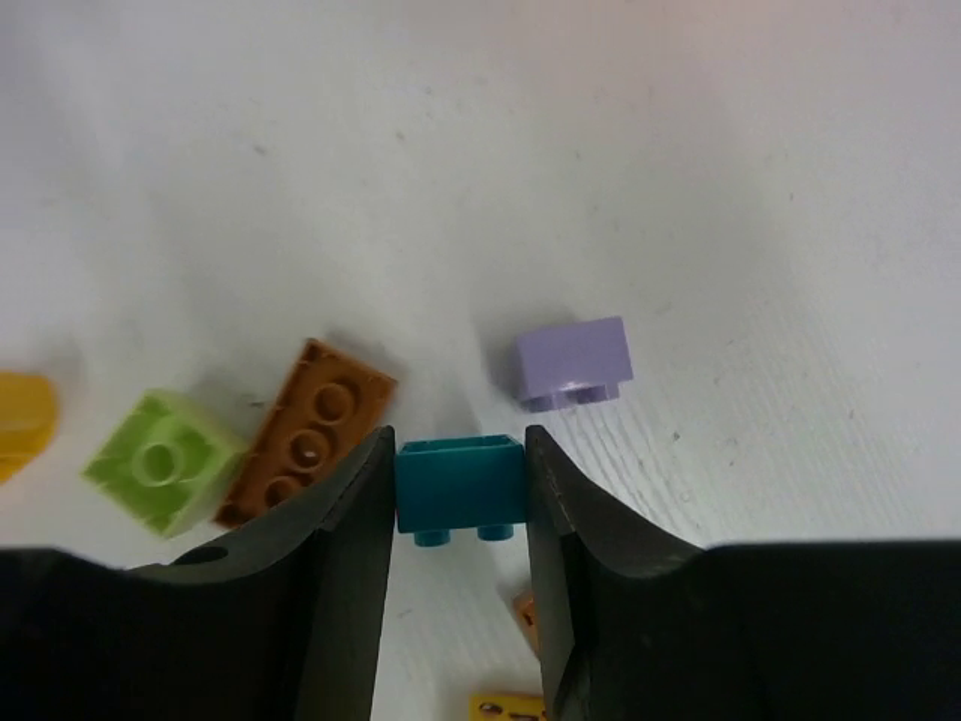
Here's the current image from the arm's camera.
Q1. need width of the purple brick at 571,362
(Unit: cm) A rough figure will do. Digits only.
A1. 3

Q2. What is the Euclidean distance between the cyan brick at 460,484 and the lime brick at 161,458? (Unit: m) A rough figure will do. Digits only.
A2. 0.09

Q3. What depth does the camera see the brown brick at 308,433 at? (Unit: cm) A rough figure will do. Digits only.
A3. 19

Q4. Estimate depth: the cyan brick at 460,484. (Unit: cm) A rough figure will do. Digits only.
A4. 14

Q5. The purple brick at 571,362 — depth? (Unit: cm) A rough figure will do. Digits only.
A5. 17

